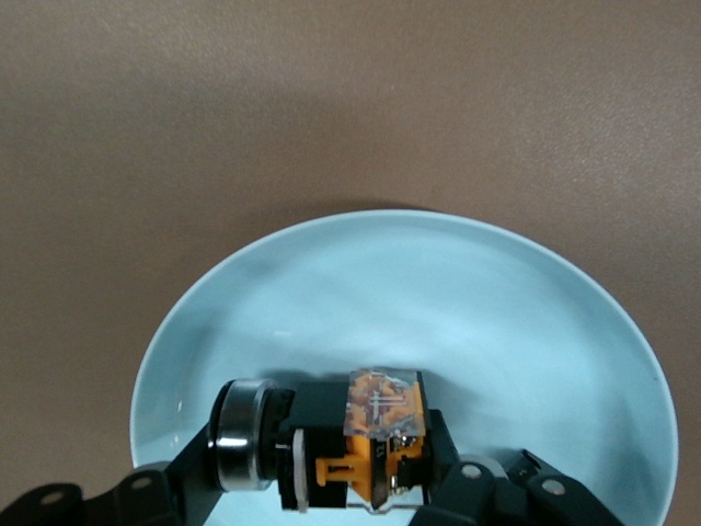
For my depth test, please say which of the point at (x=174, y=256) and the point at (x=251, y=461) is the farther object. Reply in plain English.

Between the point at (x=174, y=256) and the point at (x=251, y=461), the greater distance from the camera belongs to the point at (x=174, y=256).

Range to the point at (x=445, y=262)? [cm] Reply in plain English.

From the lens, the point at (x=445, y=262) is about 13.8 cm away.

Can you tell if the point at (x=95, y=128) is more than 20 cm away from the camera? (Y/N)

N

what is distance of the point at (x=666, y=66) to the camera
[cm] Reply in plain English.

The z-distance from the camera to the point at (x=666, y=66) is 12.1 cm.

In three-dimensional space, how far apart are the point at (x=174, y=256) and the point at (x=307, y=204)? [cm] Reply in plain English.

Taking depth into account, the point at (x=174, y=256) and the point at (x=307, y=204) are 5.2 cm apart.

From the camera, how far is the point at (x=494, y=149)? [cm] Reply in plain English.

The distance between the lens and the point at (x=494, y=149) is 13.2 cm.

What distance is there between the point at (x=95, y=128) and the point at (x=445, y=262)? [cm] Reply in plain English.

Taking depth into account, the point at (x=95, y=128) and the point at (x=445, y=262) are 12.4 cm apart.

